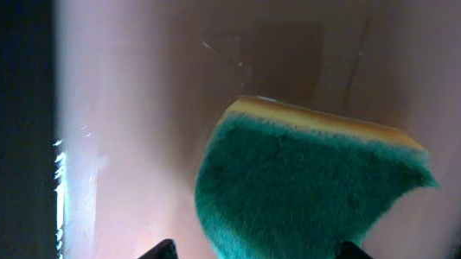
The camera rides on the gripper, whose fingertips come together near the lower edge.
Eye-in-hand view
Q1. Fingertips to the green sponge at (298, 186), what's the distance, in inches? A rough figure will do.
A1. Looks like 1 in.

